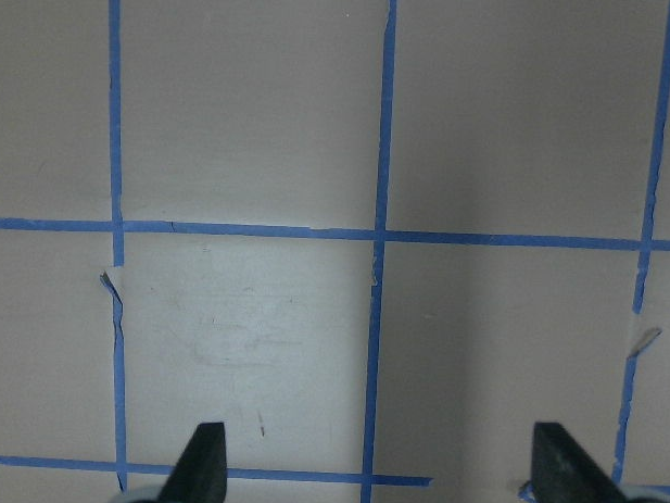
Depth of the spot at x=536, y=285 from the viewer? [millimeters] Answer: About 462 mm.
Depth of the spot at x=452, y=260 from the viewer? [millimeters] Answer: About 460 mm.
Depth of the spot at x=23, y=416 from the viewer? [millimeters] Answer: About 492 mm.
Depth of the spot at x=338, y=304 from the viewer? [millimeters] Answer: About 469 mm.
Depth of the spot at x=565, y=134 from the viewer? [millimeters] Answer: About 443 mm.
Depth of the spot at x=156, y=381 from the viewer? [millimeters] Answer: About 484 mm.
